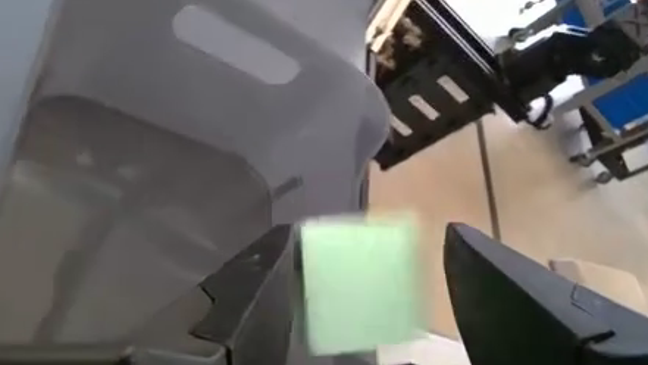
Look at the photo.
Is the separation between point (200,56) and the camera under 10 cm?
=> no
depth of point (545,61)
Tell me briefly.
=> The camera's distance to point (545,61) comes out to 55.0 cm.
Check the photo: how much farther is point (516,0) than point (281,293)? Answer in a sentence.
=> Taking point (281,293) as the reference, point (516,0) is farther away by 421.8 cm.
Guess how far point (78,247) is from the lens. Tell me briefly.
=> Point (78,247) has a depth from the camera of 17.9 cm.
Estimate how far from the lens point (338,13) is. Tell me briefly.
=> The camera's distance to point (338,13) comes out to 39.6 cm.
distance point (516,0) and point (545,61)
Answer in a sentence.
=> The vector from point (516,0) to point (545,61) has a length of 432.8 cm.
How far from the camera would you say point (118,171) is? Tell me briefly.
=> Point (118,171) has a depth from the camera of 20.3 cm.
